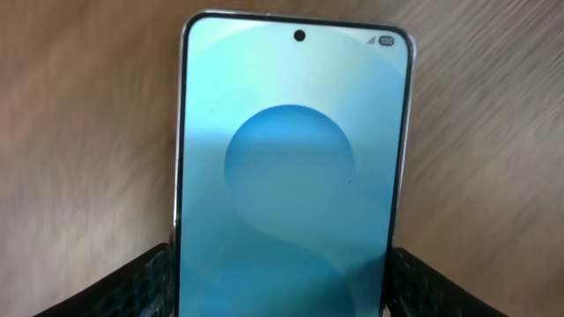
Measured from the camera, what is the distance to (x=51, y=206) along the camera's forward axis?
91mm

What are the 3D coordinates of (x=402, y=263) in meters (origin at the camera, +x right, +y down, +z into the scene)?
(0.036, 0.032, 0.086)

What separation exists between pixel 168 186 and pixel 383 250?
7.3 centimetres

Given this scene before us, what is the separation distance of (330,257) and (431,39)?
0.082 m

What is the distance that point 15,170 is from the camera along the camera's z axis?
0.088m

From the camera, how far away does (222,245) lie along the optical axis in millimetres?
87

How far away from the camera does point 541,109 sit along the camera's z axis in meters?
0.108

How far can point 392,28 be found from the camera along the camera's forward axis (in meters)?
0.081

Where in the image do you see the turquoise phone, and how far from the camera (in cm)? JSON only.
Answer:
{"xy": [291, 158], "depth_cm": 8.4}

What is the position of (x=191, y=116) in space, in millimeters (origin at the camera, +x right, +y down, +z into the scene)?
(-26, -12, 81)

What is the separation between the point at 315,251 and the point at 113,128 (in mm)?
75

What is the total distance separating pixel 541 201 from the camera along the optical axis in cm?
11.4

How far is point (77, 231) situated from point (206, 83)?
0.066 metres

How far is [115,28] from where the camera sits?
86mm

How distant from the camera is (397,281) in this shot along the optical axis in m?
0.088

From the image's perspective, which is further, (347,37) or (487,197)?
(487,197)

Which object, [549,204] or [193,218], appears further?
[549,204]
